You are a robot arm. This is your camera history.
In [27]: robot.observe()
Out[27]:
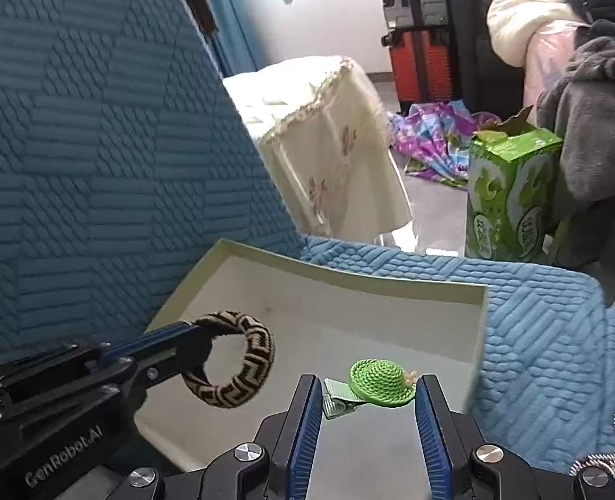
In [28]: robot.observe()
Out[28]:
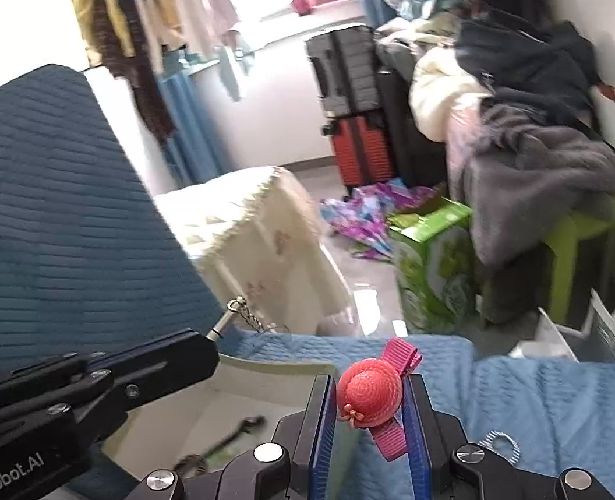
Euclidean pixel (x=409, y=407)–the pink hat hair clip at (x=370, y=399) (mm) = 18
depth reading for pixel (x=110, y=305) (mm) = 378
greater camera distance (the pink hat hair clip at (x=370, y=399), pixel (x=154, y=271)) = pixel (x=154, y=271)
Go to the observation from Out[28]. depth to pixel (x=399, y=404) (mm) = 109
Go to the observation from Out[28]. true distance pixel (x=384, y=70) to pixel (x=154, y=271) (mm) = 1213
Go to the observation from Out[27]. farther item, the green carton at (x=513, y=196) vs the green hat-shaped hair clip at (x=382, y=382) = green carton
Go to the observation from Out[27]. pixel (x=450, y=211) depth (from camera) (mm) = 1014
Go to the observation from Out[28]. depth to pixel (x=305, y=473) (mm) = 69
